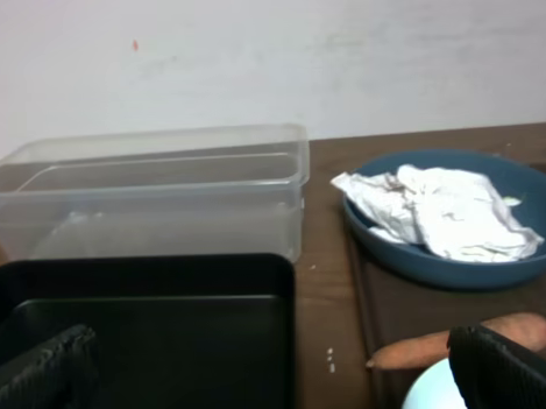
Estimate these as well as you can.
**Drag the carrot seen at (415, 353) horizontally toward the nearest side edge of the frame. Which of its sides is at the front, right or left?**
Right.

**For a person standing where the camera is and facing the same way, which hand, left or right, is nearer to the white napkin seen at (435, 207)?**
Right.

